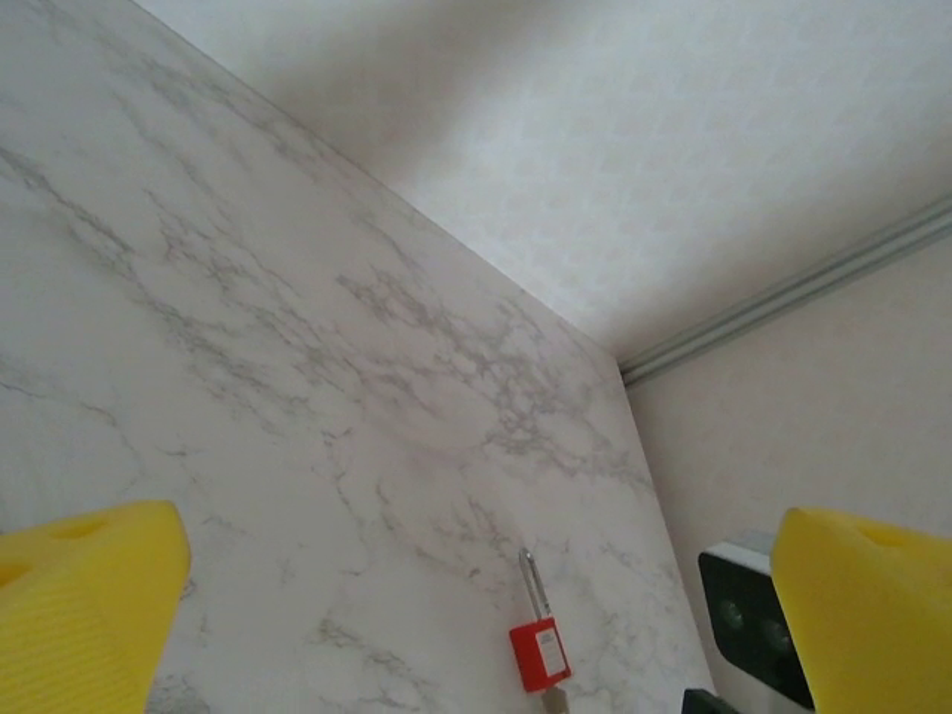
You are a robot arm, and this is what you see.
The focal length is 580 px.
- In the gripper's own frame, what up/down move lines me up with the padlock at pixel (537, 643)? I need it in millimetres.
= 333 down
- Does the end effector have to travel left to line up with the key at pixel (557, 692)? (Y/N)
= N
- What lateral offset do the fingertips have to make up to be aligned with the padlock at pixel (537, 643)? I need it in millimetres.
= 43 to the right
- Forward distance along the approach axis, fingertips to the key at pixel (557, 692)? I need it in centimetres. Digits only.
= 18.5
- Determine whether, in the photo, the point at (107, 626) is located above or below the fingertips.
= below
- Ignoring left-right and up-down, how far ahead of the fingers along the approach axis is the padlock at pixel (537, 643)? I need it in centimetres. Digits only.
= 20.6
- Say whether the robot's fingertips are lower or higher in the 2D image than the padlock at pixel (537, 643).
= higher
